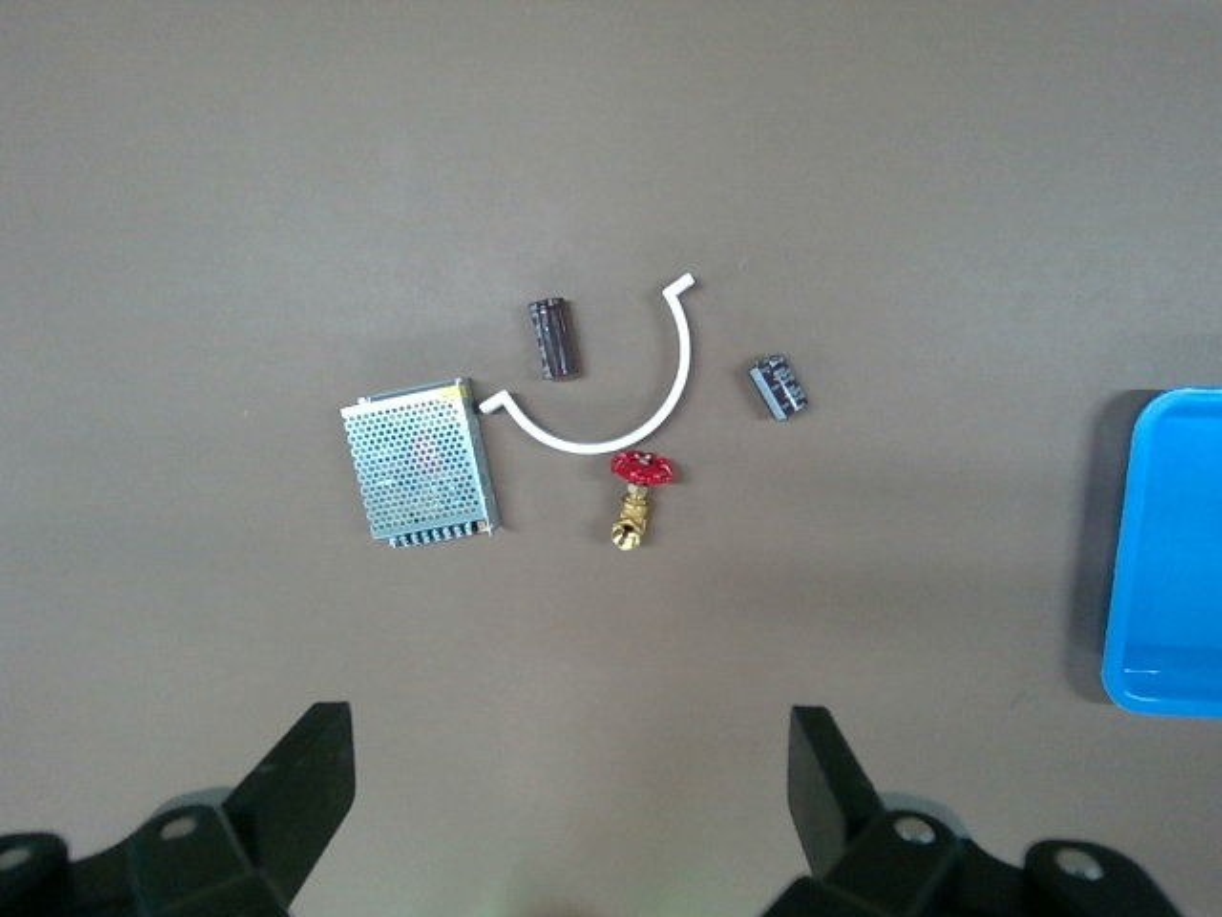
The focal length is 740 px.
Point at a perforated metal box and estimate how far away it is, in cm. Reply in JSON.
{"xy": [413, 438], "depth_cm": 58.8}
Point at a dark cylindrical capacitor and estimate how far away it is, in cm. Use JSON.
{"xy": [548, 314], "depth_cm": 58.2}
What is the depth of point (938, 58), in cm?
55.9
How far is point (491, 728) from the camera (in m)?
0.66
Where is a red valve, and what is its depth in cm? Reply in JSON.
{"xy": [646, 469], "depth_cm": 58.3}
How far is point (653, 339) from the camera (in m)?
0.60
